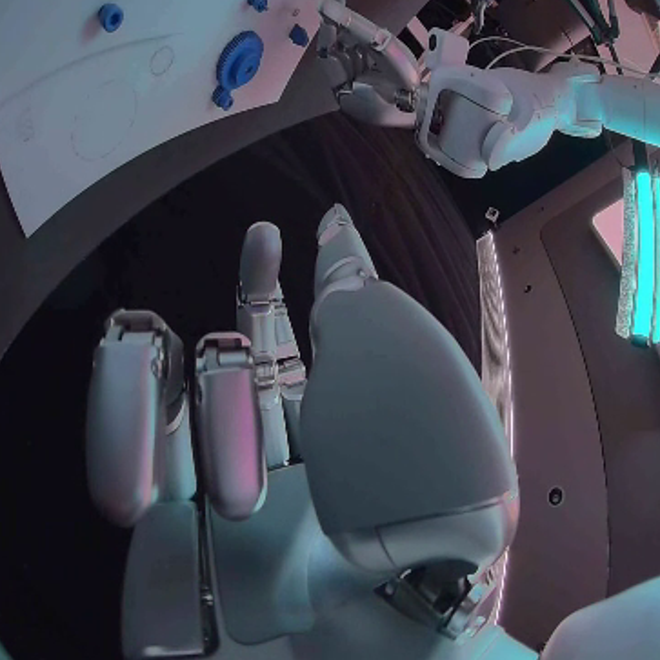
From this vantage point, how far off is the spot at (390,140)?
around 159.2 cm
